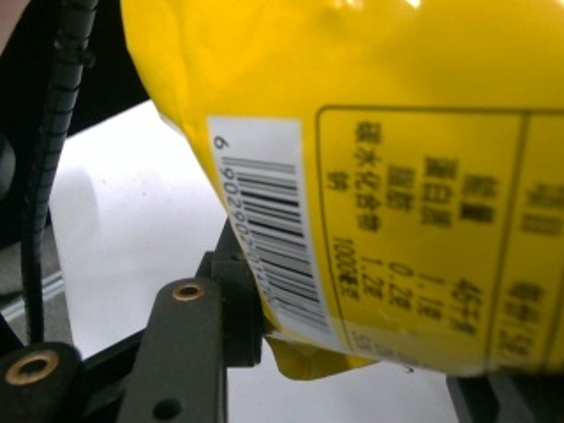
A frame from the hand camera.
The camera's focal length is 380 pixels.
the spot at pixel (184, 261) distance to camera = 0.229 metres
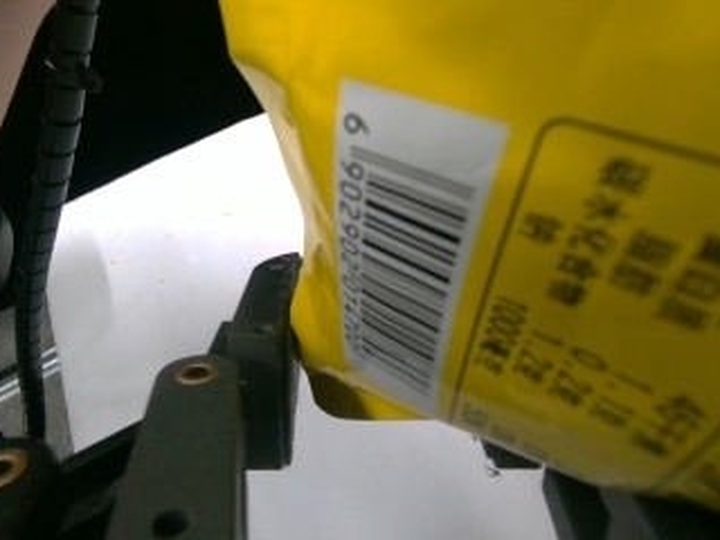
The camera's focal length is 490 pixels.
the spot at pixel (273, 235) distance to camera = 0.295 metres
